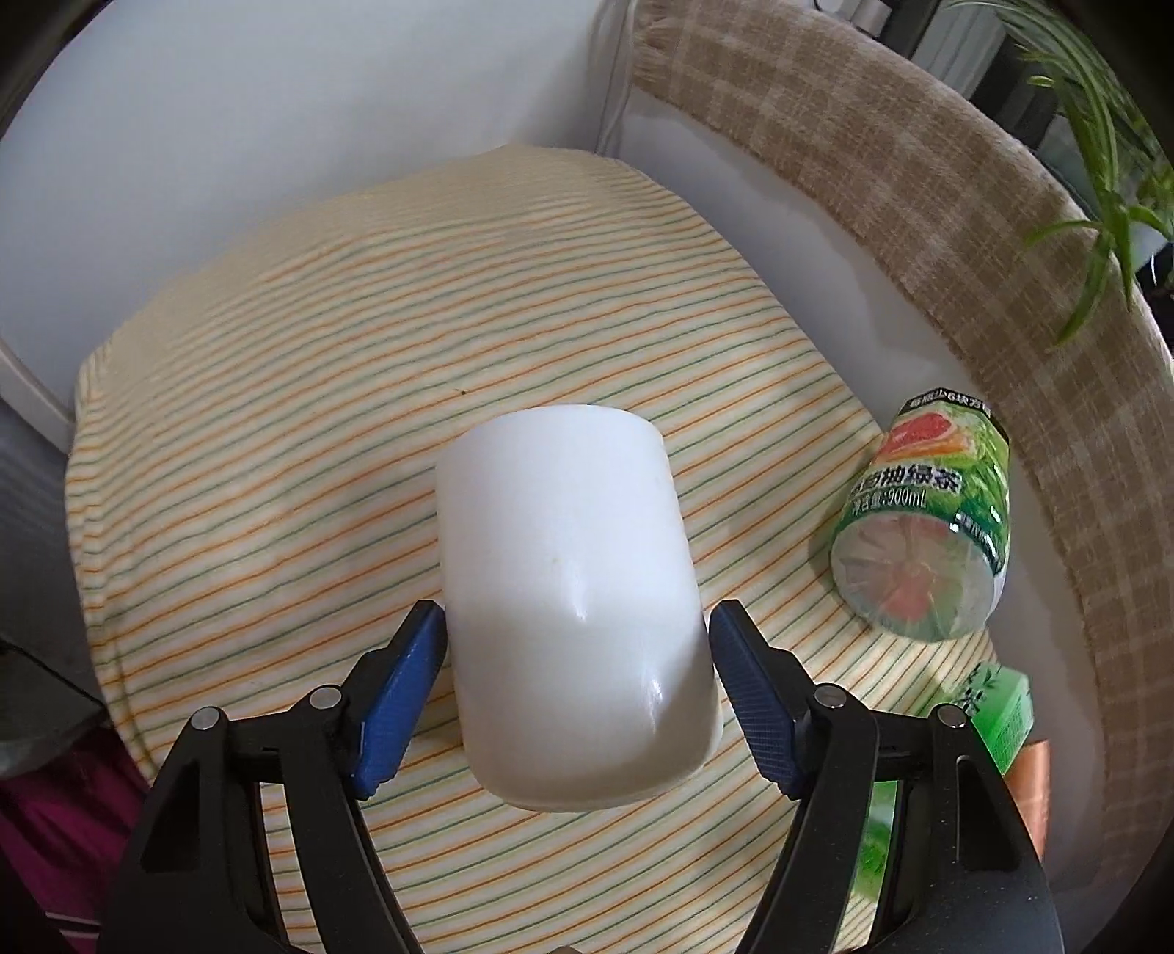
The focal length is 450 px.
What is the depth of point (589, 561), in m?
0.10
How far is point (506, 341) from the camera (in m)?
0.21
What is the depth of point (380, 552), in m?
0.16
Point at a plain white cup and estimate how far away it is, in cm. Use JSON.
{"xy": [573, 601], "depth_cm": 9.6}
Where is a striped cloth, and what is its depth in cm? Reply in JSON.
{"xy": [293, 410], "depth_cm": 17.9}
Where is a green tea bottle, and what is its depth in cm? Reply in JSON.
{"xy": [932, 529], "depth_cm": 12.5}
